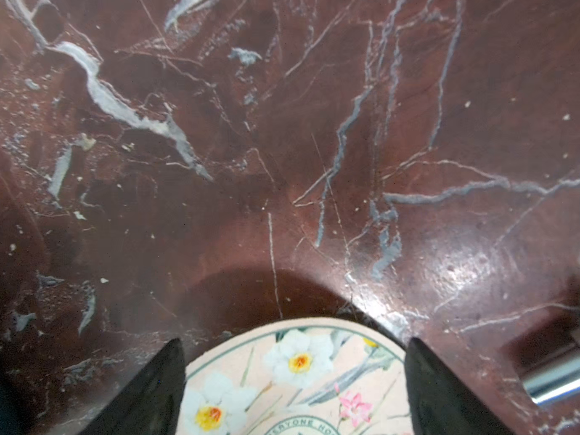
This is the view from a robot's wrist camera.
How far do the fingertips need to slide left or right to match up with the round rose-printed coaster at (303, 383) in centimeters?
-> 0.5 centimetres right
Report the distance the round rose-printed coaster lies ahead of the fingertips along the gripper's heading.
1) 4.5 centimetres
2) 2.2 centimetres
-> 2
Before grasping, in my camera's picture, do I need to go up or down to point straight at the round rose-printed coaster?
1) down
2) up
-> 1
